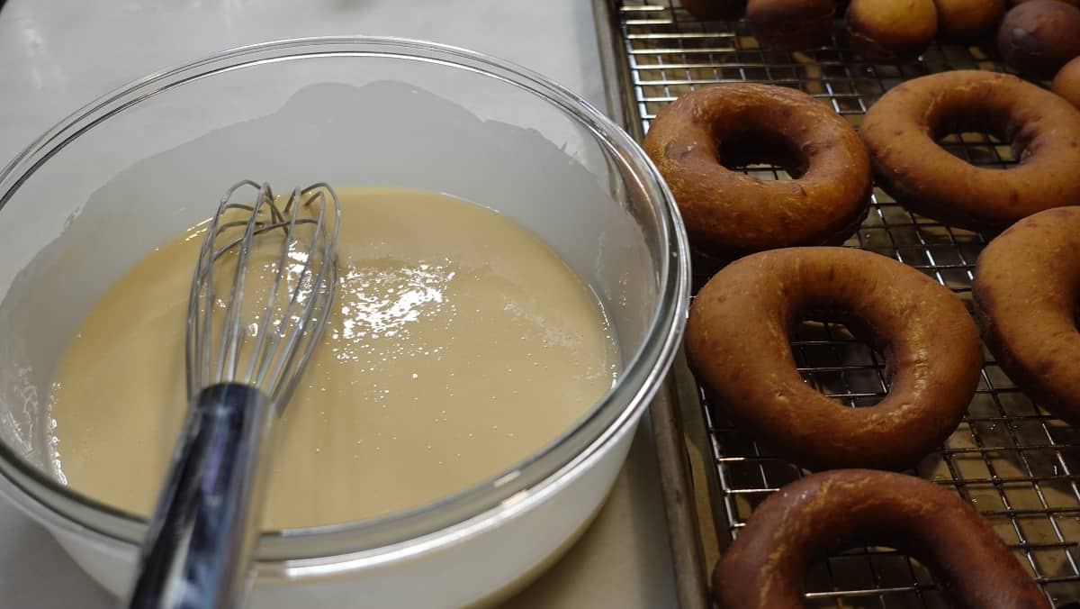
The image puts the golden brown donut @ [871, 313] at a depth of 445 millimeters.
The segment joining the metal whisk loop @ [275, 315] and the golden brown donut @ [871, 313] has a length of 202 millimeters.
